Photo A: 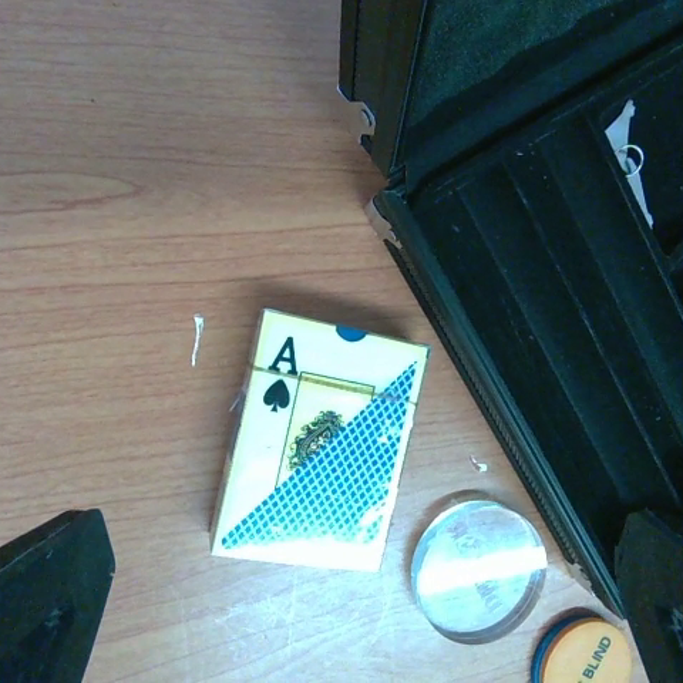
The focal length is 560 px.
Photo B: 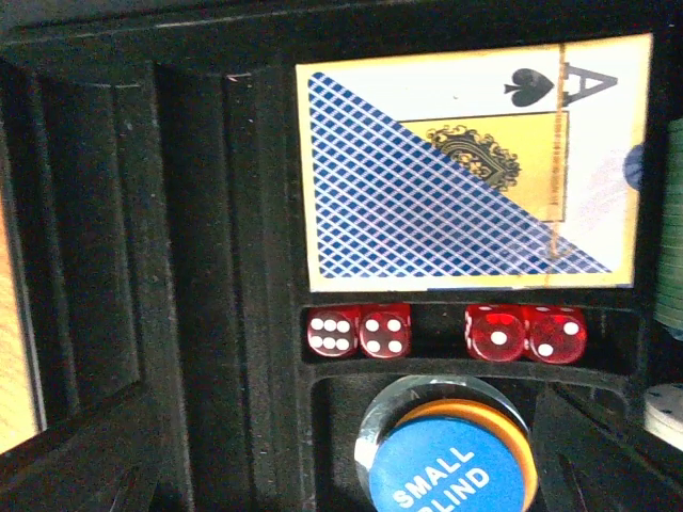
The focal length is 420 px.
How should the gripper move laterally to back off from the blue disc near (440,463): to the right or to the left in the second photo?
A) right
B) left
B
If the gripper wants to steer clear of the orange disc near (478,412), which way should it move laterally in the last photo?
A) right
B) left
B
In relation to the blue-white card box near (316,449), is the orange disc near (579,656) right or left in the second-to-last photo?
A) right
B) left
A
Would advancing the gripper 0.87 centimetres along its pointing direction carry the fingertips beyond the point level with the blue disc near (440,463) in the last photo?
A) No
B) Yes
A
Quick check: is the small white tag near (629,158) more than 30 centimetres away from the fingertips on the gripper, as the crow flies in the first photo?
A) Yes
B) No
B
